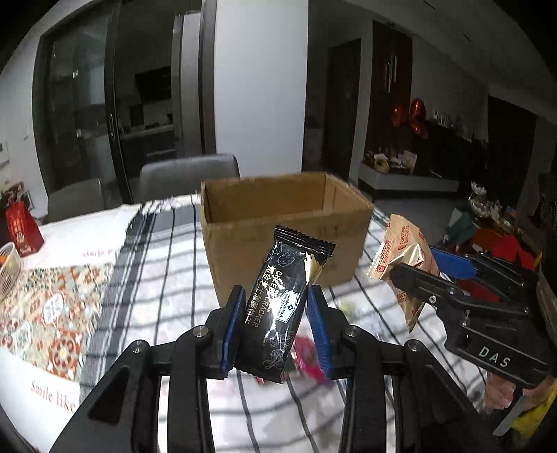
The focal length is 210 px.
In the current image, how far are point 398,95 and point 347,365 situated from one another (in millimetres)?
2908

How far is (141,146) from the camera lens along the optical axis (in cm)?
262.7

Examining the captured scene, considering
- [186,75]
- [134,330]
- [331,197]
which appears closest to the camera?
[134,330]

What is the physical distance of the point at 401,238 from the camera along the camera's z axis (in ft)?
0.457

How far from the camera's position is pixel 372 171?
7.080 ft

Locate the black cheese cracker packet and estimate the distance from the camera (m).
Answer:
(284, 302), 0.114 m

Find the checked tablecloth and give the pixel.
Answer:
(167,279)

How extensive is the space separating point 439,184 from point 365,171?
1.311 meters

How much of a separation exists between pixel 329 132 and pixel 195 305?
340.0 cm

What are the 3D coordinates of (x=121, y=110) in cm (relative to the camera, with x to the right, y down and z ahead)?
(-256.0, -209.1, 238.1)

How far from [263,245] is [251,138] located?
4.021 feet

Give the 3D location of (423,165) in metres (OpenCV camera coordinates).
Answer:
(2.099, -1.011, 2.387)

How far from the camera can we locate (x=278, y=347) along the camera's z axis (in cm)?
10.2

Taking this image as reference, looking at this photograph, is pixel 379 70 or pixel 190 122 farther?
pixel 379 70

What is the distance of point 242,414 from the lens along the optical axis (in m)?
0.184

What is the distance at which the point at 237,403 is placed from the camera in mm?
196

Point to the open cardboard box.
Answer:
(279,215)

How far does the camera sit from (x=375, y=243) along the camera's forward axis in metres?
0.461

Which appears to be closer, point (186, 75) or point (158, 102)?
point (186, 75)

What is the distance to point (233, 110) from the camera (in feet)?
3.760
